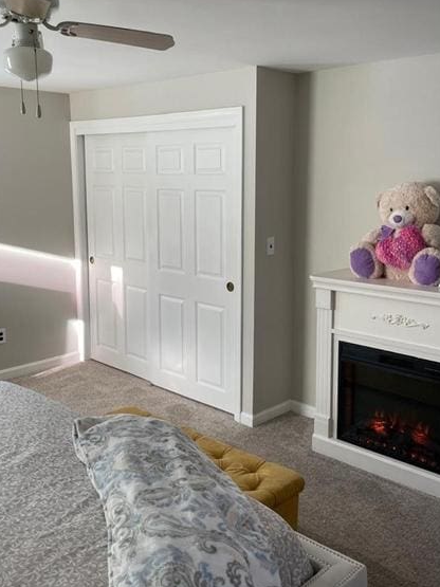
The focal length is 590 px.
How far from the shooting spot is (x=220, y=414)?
4121 millimetres

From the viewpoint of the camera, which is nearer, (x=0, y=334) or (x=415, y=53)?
(x=415, y=53)

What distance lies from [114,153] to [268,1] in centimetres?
272

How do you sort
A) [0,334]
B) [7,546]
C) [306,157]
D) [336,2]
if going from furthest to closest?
[0,334] > [306,157] > [336,2] > [7,546]

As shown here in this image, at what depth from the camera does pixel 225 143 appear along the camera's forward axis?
3.84m

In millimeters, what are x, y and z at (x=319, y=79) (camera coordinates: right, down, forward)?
(635, -1358, 3721)

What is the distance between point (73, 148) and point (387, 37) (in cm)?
295

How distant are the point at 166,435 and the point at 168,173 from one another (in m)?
2.70

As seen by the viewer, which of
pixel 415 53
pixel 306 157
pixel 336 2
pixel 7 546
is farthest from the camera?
pixel 306 157

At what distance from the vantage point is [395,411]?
10.7ft

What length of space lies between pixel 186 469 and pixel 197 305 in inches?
102

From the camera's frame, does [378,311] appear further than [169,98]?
No

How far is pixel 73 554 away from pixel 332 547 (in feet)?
5.01

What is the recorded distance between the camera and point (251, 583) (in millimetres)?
1335

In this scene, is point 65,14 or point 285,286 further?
point 285,286

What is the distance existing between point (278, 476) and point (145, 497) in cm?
92

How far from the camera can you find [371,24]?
2.52 m

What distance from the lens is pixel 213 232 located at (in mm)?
4020

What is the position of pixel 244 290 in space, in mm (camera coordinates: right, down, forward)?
(161, -22, 3843)

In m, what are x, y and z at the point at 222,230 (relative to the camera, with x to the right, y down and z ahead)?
(0.02, -0.43, 3.96)

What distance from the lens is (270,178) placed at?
12.3 feet

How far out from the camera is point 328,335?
136 inches

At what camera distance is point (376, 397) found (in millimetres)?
3341
